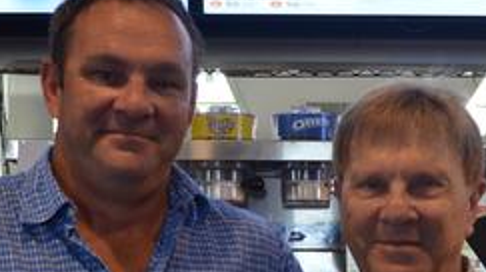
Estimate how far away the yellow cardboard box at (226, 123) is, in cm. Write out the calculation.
Edges: (192, 122), (254, 124)
True size ≈ 21.4 cm
Apparent size = √((254 - 192)² + (124 - 122)²) = 62 px
Focal length ≈ 1090 px
Distance = focal length × true size / apparent size = 1090 × 21.4 / 62 = 376.2 cm
